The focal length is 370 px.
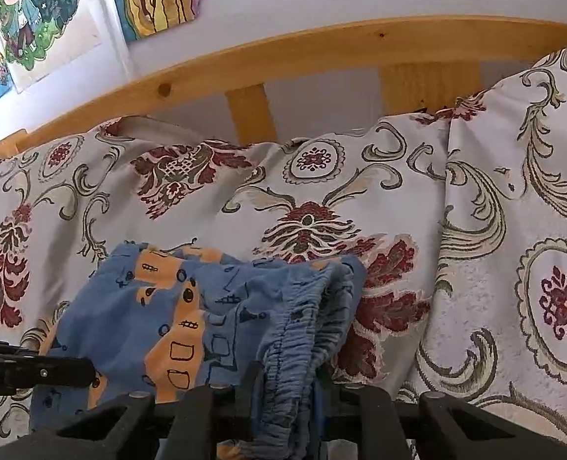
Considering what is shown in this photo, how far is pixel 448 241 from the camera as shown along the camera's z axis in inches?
8.09

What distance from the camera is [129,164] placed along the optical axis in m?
0.429

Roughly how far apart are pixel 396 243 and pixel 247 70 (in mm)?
314

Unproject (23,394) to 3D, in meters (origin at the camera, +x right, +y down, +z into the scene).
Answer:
(-0.244, 0.142, 0.254)

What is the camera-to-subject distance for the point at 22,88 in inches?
23.08

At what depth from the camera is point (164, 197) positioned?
0.406 m

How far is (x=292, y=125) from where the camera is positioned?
46.1 cm

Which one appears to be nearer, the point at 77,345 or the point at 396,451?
the point at 396,451

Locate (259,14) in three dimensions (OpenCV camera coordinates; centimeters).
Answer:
(-3.4, -30.0, 44.6)

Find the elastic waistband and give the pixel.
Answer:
(302, 332)

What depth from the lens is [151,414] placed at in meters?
0.079

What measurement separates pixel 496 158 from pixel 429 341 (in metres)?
0.162

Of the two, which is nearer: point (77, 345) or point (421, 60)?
point (77, 345)

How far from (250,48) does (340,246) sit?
11.78 inches

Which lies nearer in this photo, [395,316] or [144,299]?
[395,316]

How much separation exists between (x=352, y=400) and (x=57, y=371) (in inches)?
7.81

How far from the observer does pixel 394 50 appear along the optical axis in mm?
373

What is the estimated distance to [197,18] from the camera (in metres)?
0.466
